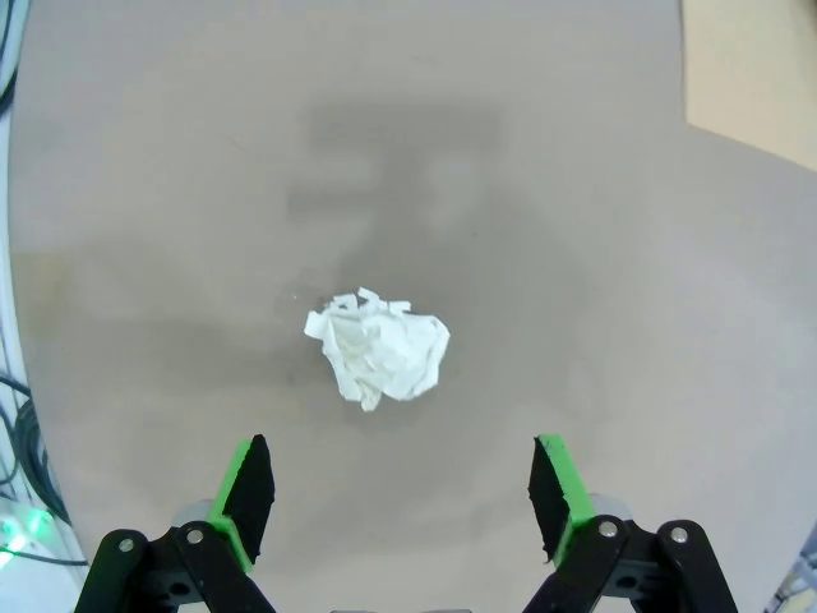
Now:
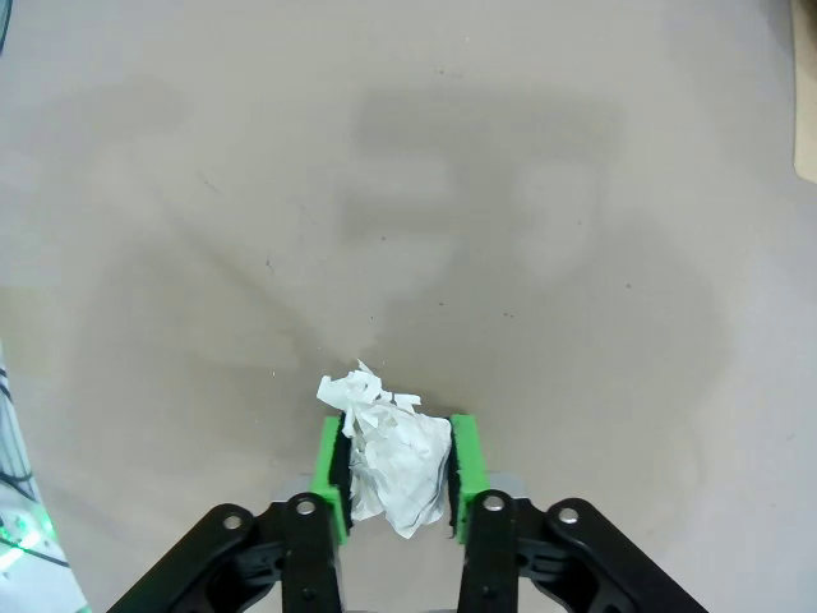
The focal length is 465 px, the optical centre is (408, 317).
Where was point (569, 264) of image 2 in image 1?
[516, 195]
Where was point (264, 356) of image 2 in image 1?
[282, 283]
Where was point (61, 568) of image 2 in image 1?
[54, 567]
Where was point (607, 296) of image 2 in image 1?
[545, 218]
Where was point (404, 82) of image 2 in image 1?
[389, 66]
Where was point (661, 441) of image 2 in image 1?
[601, 333]
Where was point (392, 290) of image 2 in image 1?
[385, 220]
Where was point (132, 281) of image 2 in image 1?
[162, 231]
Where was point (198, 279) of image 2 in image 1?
[225, 223]
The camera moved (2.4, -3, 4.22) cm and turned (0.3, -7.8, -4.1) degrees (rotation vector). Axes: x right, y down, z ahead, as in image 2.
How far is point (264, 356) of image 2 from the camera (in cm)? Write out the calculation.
Same point in image 1: (282, 283)
Lens distortion: small
Corrected for the turn = (282, 283) rotated by (-0.3, 7.8, 4.1) degrees = (350, 280)
Parallax in x = 350 - 264 = 86 px
Pixels from centre = 350 - 408 = -58 px
Depth = (focal length * move right - pixels from centre * move ahead) / parallax = (465 * 2.4 - (-58) * 4.22) / 86 = (1116 - (-244.76)) / 86 = 1360.76 / 86 = 15.8 cm
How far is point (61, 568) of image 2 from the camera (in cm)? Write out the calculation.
Same point in image 1: (54, 567)
Lens distortion: too large to triangulate
Depth: about 37.9 cm
